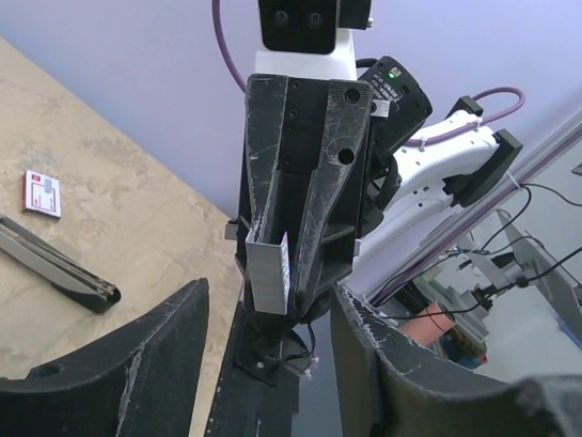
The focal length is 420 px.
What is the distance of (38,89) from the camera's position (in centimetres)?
67.1

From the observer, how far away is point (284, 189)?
0.690 ft

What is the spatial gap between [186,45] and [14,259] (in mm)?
474

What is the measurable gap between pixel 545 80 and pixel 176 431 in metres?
0.852

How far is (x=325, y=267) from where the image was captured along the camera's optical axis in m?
0.219

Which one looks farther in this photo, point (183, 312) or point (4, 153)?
point (4, 153)

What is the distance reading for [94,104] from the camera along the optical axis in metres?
0.778

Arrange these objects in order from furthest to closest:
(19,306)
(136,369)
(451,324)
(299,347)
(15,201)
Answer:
(451,324), (299,347), (15,201), (19,306), (136,369)

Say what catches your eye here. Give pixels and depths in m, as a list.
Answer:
- pink-and-white card [42, 192]: 0.501 m

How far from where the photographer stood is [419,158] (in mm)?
419

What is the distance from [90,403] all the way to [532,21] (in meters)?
0.856

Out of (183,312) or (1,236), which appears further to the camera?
(1,236)

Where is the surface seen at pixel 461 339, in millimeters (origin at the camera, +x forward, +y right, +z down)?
(1336, 554, 391)

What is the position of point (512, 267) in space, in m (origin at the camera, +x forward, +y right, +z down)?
(0.868, 0.465, 0.103)

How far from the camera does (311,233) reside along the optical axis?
7.05 inches

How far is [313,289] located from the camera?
0.184 meters

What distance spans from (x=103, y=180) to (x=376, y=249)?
1.360 feet

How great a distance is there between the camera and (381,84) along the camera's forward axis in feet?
0.934
